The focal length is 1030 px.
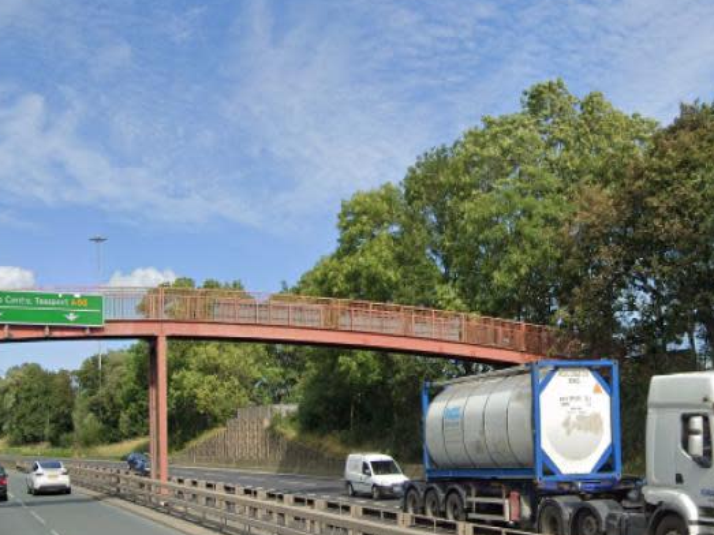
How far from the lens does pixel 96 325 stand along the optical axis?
37538 mm

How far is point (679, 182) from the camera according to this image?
3651 centimetres

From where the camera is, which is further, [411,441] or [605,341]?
[411,441]

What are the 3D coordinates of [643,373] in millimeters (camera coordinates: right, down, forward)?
(10965, 4116, 40392)

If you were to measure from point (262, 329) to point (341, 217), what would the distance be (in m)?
22.7

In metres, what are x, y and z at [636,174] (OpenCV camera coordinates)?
(9.93, -3.27, 38.16)

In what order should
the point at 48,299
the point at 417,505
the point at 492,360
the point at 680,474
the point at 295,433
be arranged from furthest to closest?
the point at 295,433 → the point at 492,360 → the point at 48,299 → the point at 417,505 → the point at 680,474

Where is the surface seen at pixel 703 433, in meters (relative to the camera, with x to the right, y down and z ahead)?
(5.51, 2.67, 16.78)

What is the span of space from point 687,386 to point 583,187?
26358mm

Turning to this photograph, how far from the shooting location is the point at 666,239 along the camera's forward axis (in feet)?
120

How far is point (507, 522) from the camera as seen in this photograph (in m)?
22.1

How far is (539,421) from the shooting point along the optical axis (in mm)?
21722

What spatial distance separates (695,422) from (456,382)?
401 inches

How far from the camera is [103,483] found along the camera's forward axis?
43910 millimetres

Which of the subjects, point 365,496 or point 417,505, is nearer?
point 417,505

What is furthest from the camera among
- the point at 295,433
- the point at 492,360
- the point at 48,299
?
the point at 295,433

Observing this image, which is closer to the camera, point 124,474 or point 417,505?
point 417,505

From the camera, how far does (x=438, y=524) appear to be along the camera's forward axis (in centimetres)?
2417

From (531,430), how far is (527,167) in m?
32.7

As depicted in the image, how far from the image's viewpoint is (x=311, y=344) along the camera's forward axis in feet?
133

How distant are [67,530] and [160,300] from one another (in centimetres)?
1408

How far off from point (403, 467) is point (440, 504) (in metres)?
29.6

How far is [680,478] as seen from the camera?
679 inches
